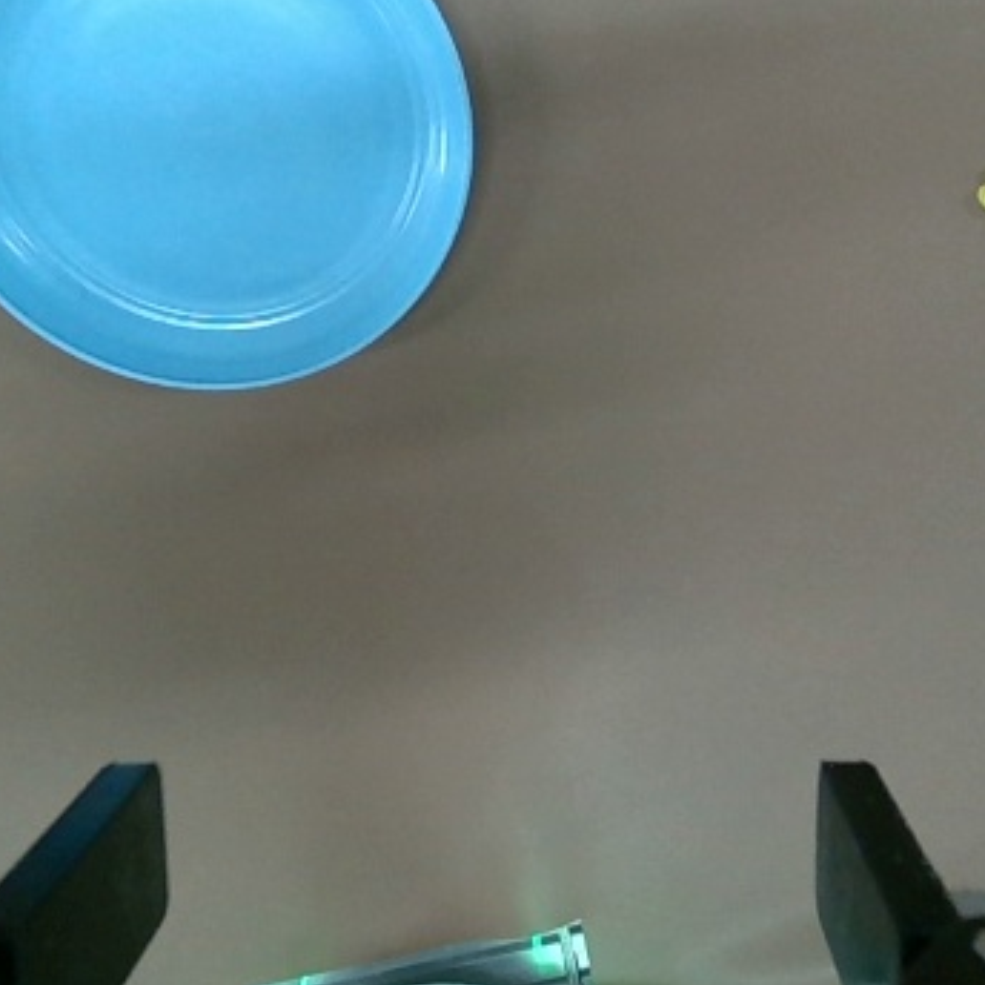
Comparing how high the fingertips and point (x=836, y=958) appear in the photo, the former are higher.
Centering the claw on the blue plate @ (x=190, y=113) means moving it 12.9 cm left and 13.5 cm up.
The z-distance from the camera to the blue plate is 41.0 cm.
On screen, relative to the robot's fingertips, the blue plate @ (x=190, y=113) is higher.
